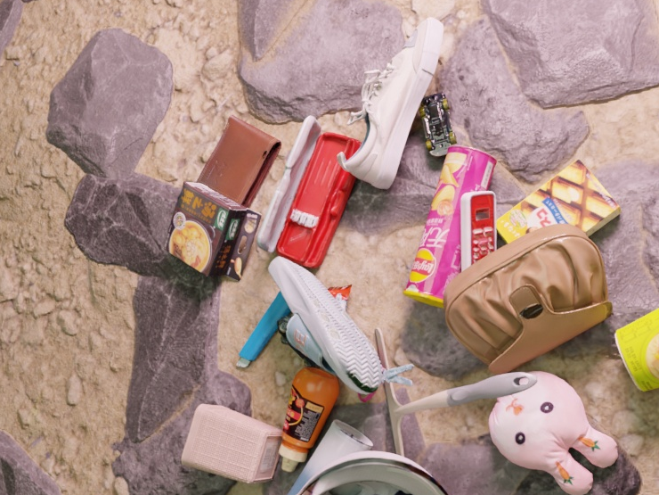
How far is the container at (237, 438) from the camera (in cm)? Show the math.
Edge pixels: (188, 432), (279, 458)
Physical size across the view ≈ 13.4 cm
Apparent size = √((279 − 188)² + (458 − 432)²) = 95 px
Focal length ≈ 820 px
Distance = focal length × physical size ÷ apparent size = 820 × 13.4 ÷ 95 = 115.7 cm
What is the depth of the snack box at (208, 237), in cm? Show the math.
Edge pixels: (171, 217), (252, 245)
Physical size across the view ≈ 13.0 cm
Apparent size = √((252 − 171)² + (245 − 217)²) = 86 px
Distance = focal length × physical size ÷ apparent size = 820 × 13.0 ÷ 86 = 124.0 cm
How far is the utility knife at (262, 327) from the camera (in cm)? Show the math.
Edge pixels: (285, 300), (238, 367)
Physical size across the view ≈ 12.1 cm
Apparent size = √((285 − 238)² + (367 − 300)²) = 82 px
Distance = focal length × physical size ÷ apparent size = 820 × 12.1 ÷ 82 = 121.0 cm
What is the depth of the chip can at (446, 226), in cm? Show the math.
Edge pixels: (474, 148), (428, 304)
Physical size across the view ≈ 21.9 cm
Apparent size = √((474 − 428)² + (304 − 148)²) = 163 px
Distance = focal length × physical size ÷ apparent size = 820 × 21.9 ÷ 163 = 110.2 cm
